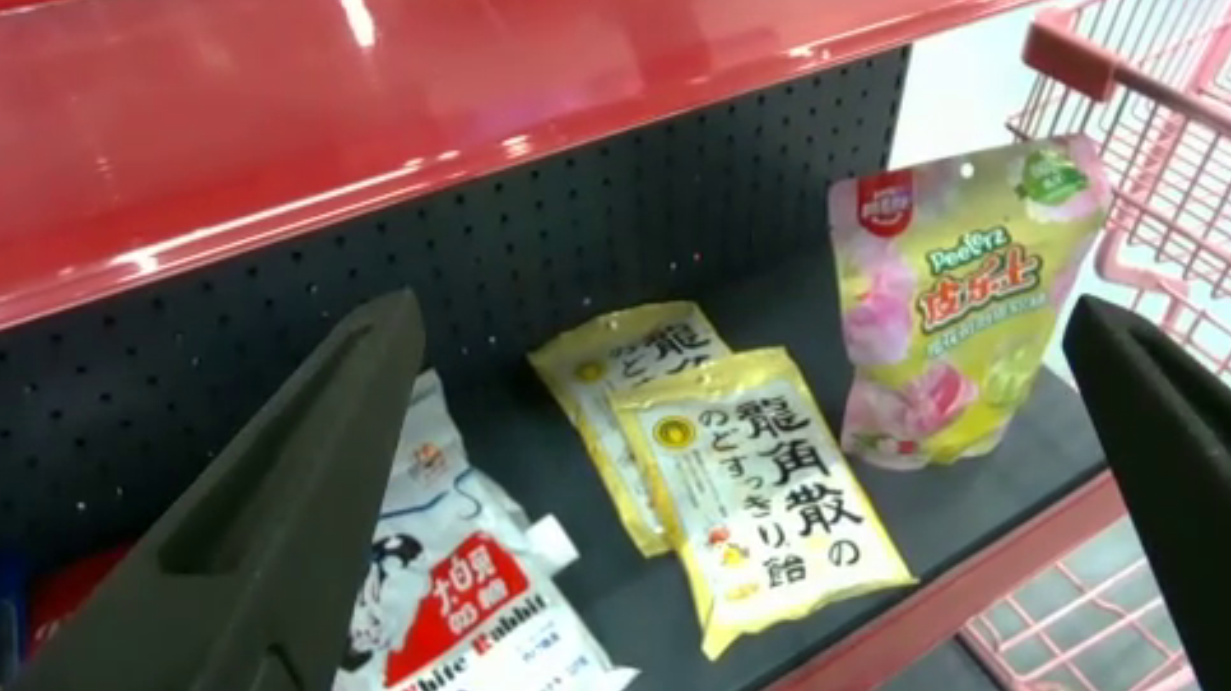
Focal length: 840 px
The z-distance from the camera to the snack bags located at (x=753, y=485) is 20.4 inches.
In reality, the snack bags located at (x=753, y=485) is 4.9 inches wide.
